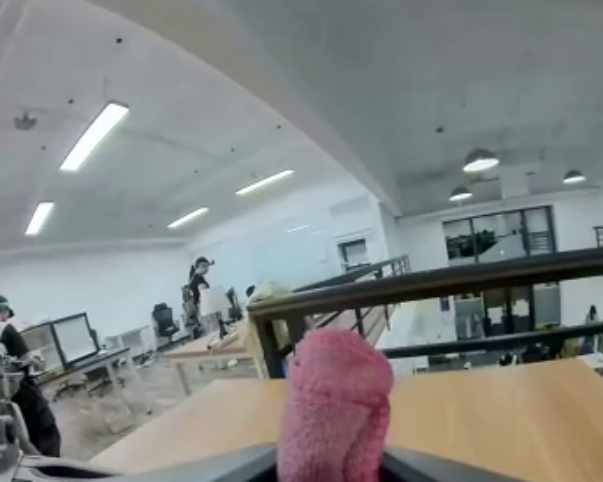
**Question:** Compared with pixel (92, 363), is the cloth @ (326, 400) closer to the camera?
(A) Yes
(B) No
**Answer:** (A) Yes

